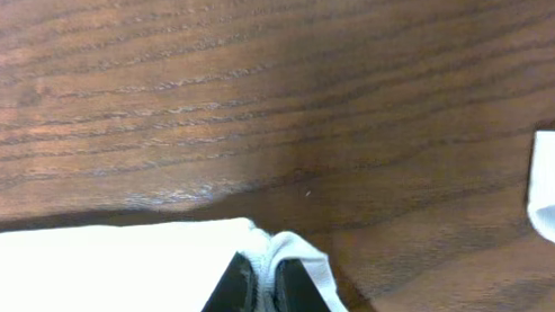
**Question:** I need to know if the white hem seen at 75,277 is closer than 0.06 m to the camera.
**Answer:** no

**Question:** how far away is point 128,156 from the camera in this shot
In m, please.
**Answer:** The range from the camera to point 128,156 is 0.130 m.

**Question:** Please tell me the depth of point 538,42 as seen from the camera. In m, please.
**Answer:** The distance between the lens and point 538,42 is 0.118 m.

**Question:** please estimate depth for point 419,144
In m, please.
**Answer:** Looking through the camera, point 419,144 is about 0.121 m away.

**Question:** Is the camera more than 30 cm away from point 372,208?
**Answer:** no

